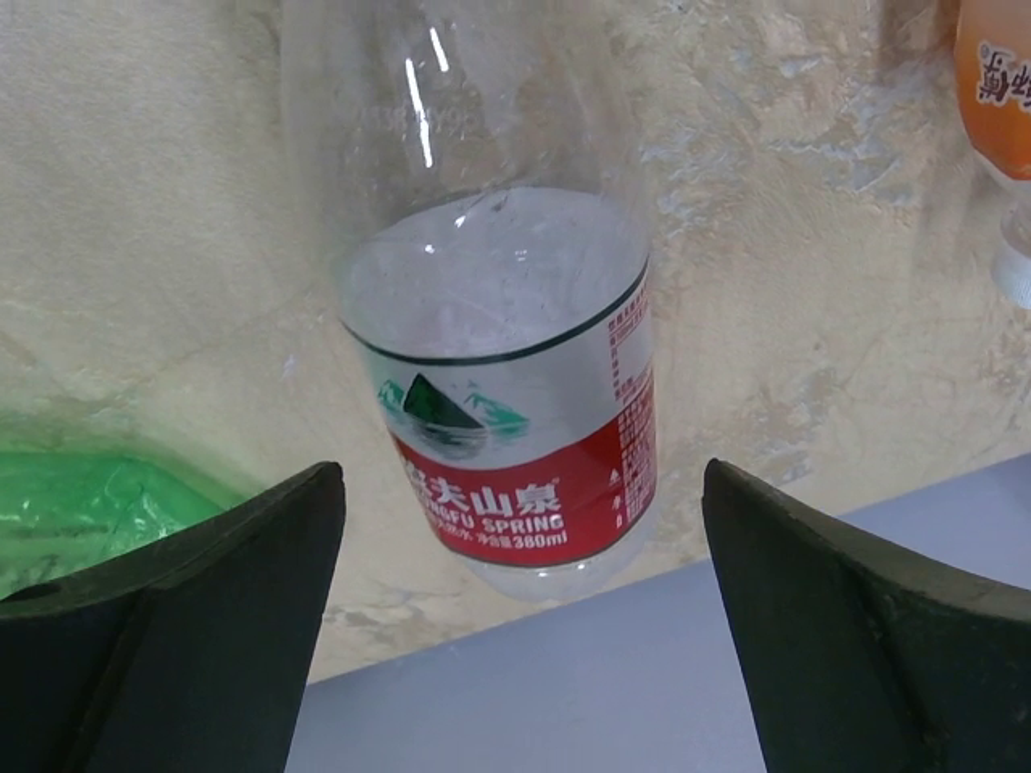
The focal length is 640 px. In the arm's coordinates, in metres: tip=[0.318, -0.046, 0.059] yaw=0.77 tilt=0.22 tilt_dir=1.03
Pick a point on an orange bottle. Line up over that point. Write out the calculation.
Orange bottle: pixel (993, 41)
Where the gripper would land: (522, 472)
Error right in the image ≈ 0.091 m
Error up in the image ≈ 0.082 m
Image right, in the arm's axes = (cos(yaw), sin(yaw)) = (cos(0.77), sin(0.77)) = (0.718, 0.696)
Image up, in the arm's axes = (-sin(yaw), cos(yaw)) = (-0.696, 0.718)
Move = error right × image right + error up × image up = 0.091 × (0.718, 0.696) + 0.082 × (-0.696, 0.718) = (0.008, 0.122) m
Goal = tip + move = (0.318, -0.046) + (0.008, 0.122) = (0.326, 0.076) m
Distance to move = √(0.008² + 0.122²) = 0.122 m
Already lined up (within 0.02 m)? 0.122 ≥ 0.02, so no
